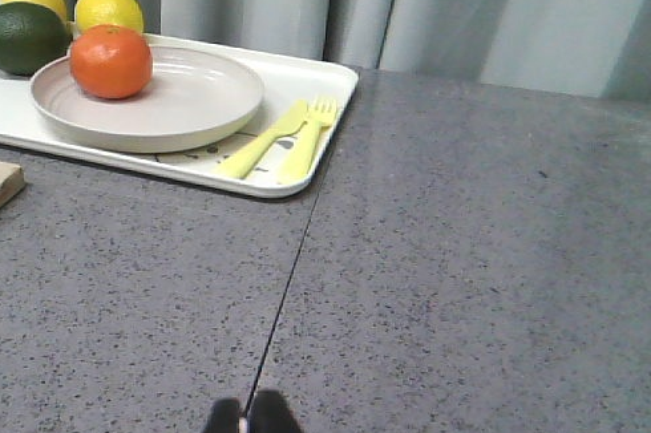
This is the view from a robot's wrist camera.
Operator: width of the orange near (109,55)?
a) 2.8 inches
b) 1.3 inches
Robot: a)
